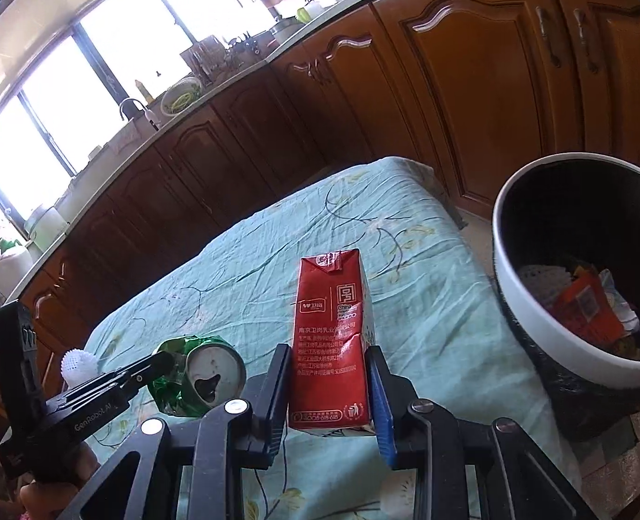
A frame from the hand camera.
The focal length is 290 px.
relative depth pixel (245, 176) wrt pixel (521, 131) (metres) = 1.0
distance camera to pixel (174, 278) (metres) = 0.5
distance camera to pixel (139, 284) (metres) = 1.4
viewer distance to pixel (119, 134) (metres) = 1.4
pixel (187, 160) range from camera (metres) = 1.3
